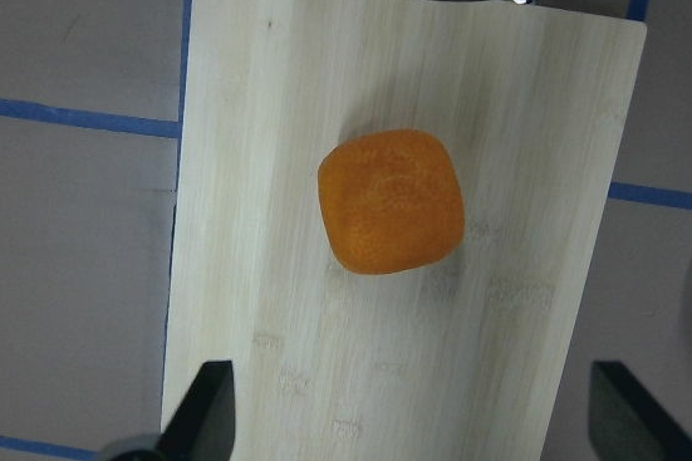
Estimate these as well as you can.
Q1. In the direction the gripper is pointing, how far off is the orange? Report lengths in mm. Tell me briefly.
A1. Looks like 109 millimetres.

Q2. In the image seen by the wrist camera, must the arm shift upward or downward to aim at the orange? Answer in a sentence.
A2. Shift up, then it points at the orange.

